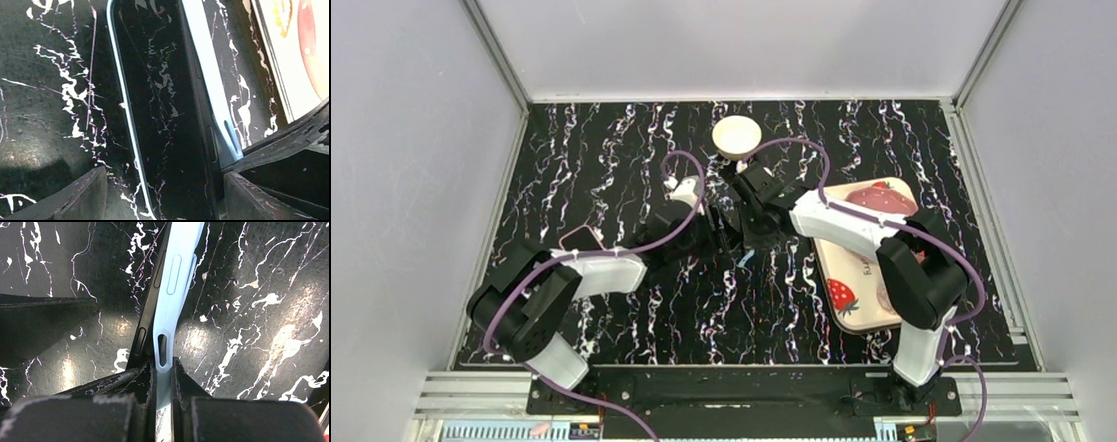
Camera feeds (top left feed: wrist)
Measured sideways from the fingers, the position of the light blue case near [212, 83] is 2.2 centimetres to the right.
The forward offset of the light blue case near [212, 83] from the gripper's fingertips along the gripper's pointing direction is 3.3 centimetres.
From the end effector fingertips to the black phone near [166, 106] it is 3.9 centimetres.
